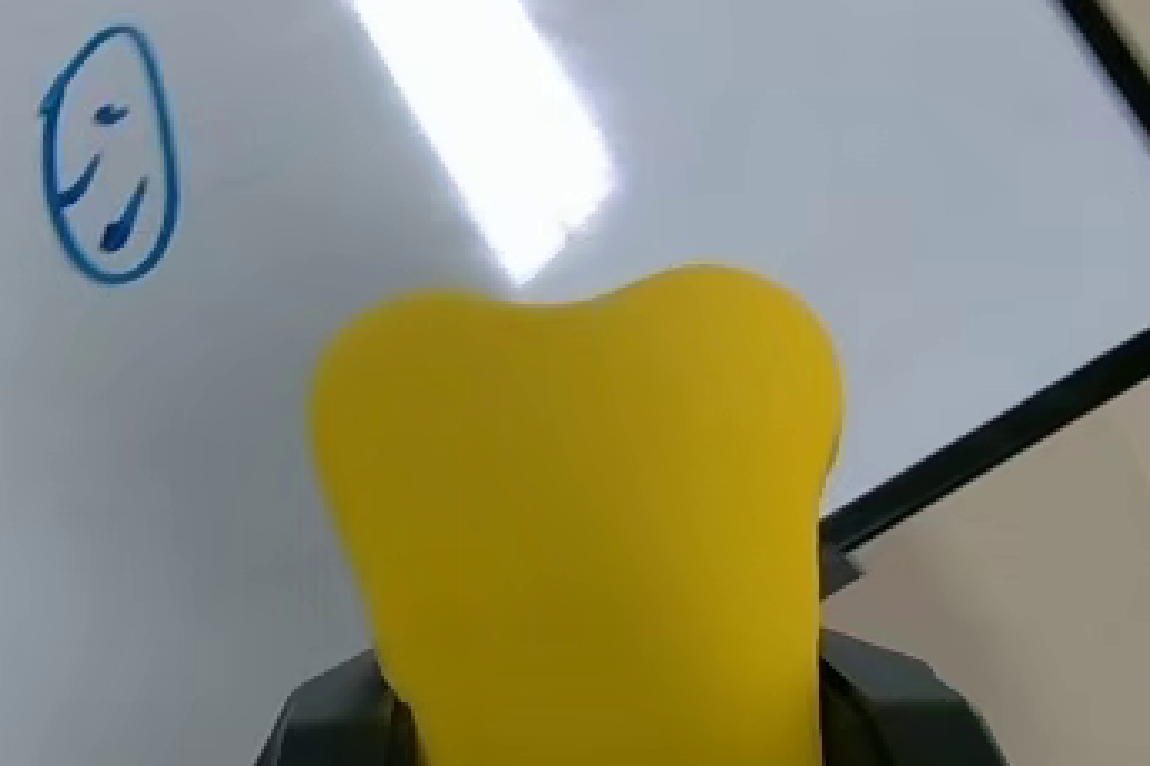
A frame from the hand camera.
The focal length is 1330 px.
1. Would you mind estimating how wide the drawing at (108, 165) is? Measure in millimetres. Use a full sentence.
The width of the drawing at (108, 165) is 18mm.
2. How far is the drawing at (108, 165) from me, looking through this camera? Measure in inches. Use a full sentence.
The distance from the camera to the drawing at (108, 165) is 6.7in.
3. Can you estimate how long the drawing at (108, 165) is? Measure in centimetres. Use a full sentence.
In the real world, the longest dimension of the drawing at (108, 165) is about 3.2cm.
